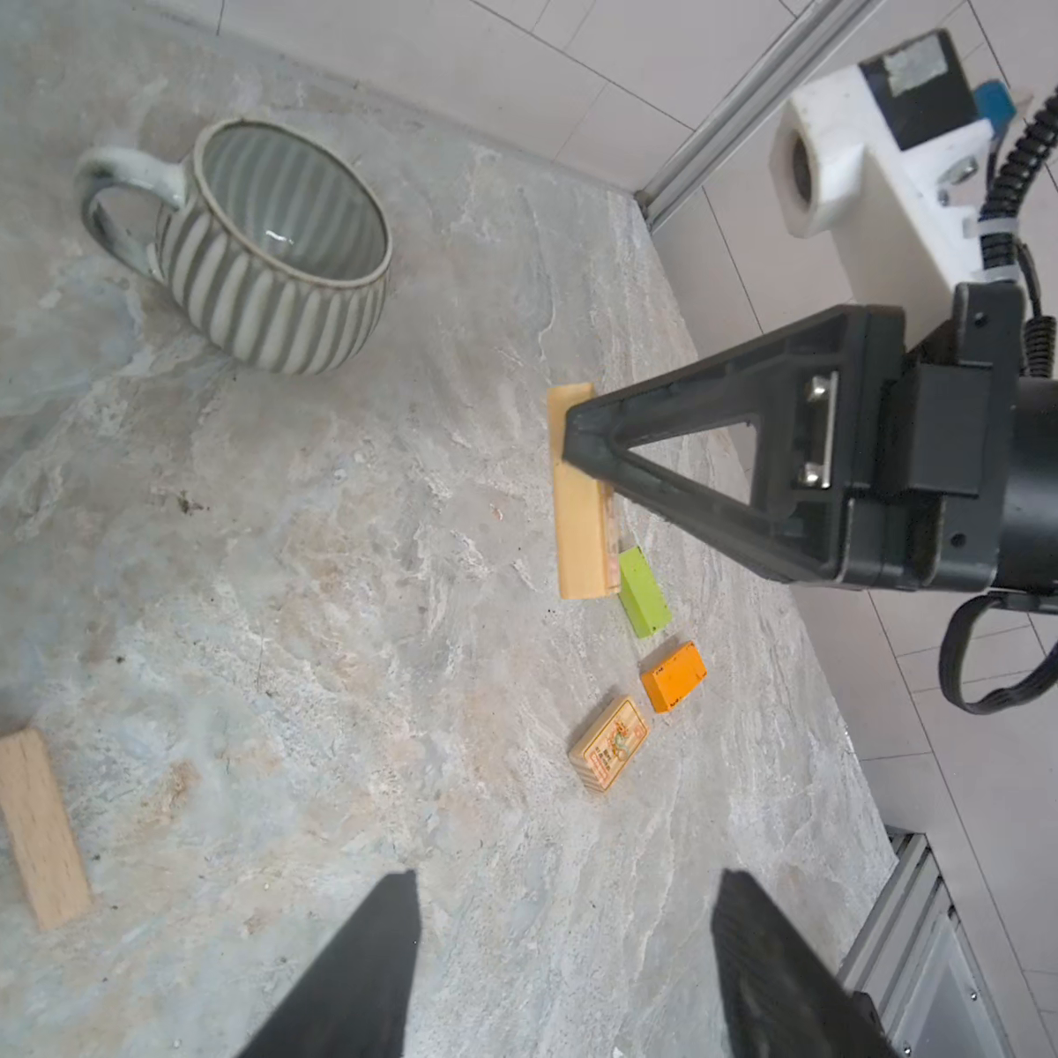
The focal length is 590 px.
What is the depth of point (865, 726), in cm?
65.4
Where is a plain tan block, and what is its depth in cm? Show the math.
Pixel: (17, 758)
Edge pixels: (10, 735), (67, 920)
Size in pixels = sqrt((67 - 10)^2 + (920 - 735)^2) = 194 px
Real size ≈ 5.9 cm
Distance = focal length * real size / size in pixels = 590 * 5.9 / 194 = 17.9 cm
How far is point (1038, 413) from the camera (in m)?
0.15
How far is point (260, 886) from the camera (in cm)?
25.0
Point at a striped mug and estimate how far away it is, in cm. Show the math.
Pixel: (252, 204)
Edge pixels: (178, 302), (314, 143)
Size in pixels = sqrt((314 - 178)^2 + (302 - 143)^2) = 209 px
Real size ≈ 10.0 cm
Distance = focal length * real size / size in pixels = 590 * 10.0 / 209 = 28.2 cm
